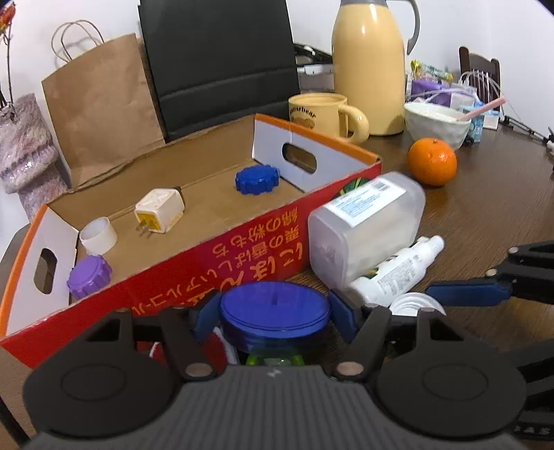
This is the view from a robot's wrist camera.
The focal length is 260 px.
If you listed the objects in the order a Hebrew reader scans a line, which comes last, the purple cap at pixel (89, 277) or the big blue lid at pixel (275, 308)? the purple cap
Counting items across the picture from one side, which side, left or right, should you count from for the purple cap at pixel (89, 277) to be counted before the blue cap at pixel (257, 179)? left
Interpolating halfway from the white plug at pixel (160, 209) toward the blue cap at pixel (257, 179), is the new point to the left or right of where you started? right
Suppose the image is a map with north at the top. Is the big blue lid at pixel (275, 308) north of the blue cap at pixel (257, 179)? no
